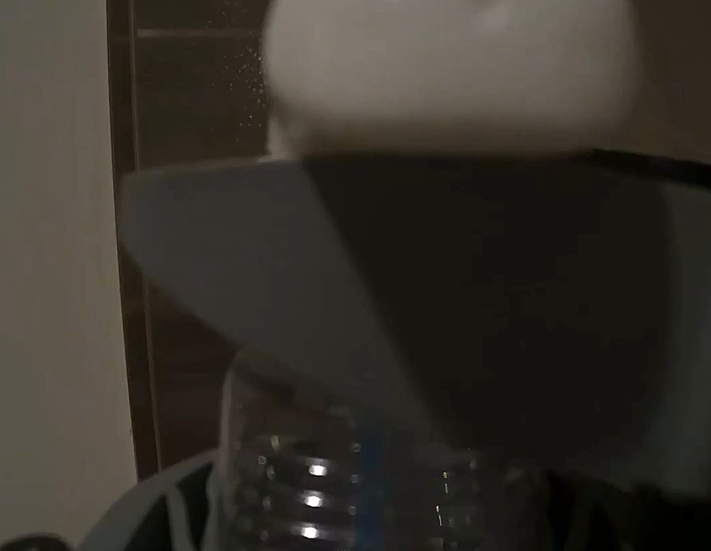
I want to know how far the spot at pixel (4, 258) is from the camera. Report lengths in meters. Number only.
0.254
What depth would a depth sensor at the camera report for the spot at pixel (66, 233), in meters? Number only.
0.253
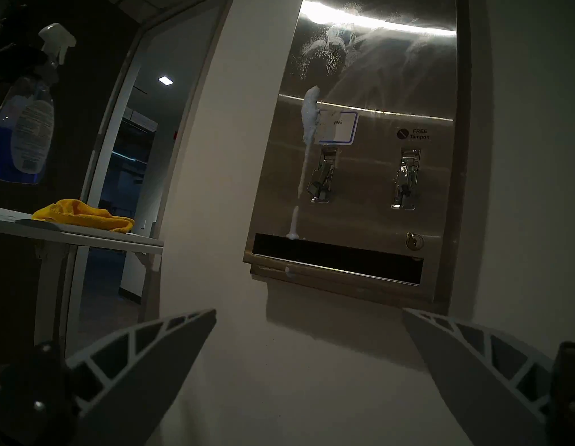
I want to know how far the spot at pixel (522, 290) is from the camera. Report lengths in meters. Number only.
0.303
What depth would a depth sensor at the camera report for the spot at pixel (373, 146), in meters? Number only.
0.393
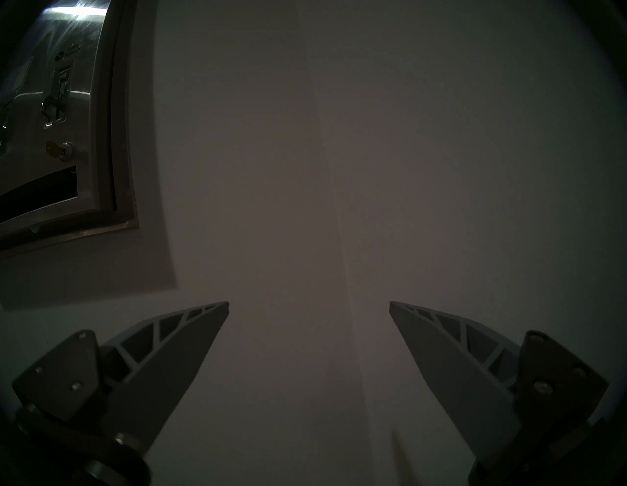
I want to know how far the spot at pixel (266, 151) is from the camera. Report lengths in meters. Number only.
0.303
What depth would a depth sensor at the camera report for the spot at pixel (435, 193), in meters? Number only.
0.267
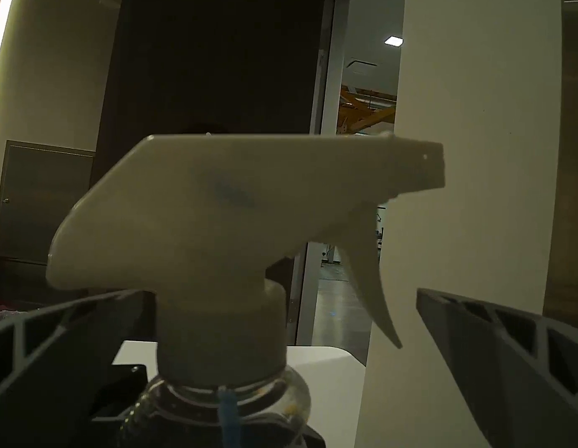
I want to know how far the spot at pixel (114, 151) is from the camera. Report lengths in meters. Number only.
1.619
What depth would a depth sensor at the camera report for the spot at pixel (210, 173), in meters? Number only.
0.090
